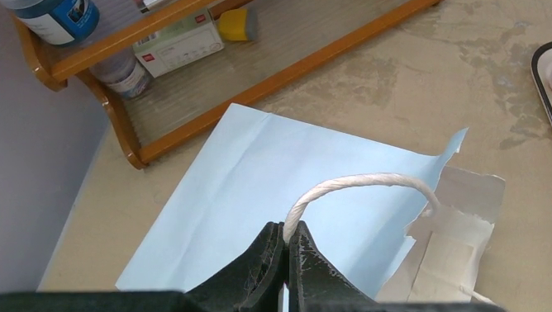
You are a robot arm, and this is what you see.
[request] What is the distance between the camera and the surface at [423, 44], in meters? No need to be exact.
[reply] I'd estimate 0.49 meters.
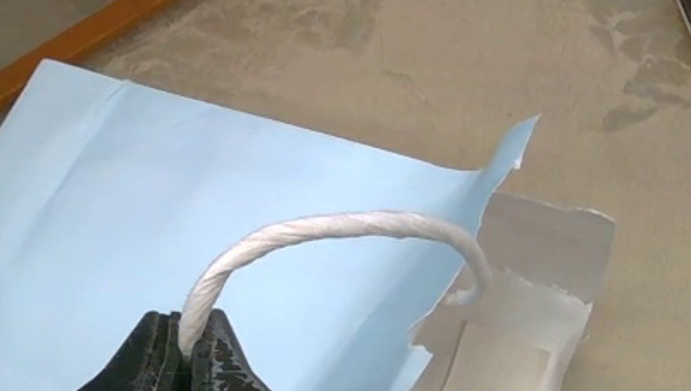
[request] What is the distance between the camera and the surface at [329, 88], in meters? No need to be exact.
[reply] I'd estimate 0.47 meters.
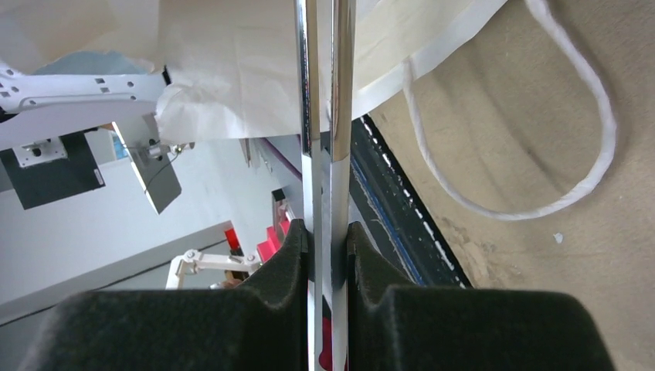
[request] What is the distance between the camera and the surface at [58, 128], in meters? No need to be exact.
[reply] I'd estimate 0.91 meters.
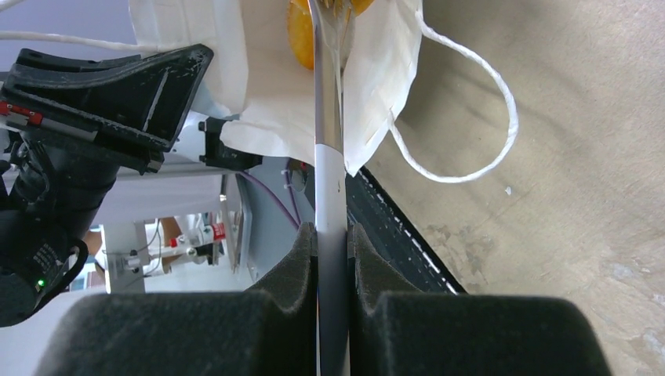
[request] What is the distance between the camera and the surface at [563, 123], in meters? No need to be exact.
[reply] I'd estimate 0.21 meters.
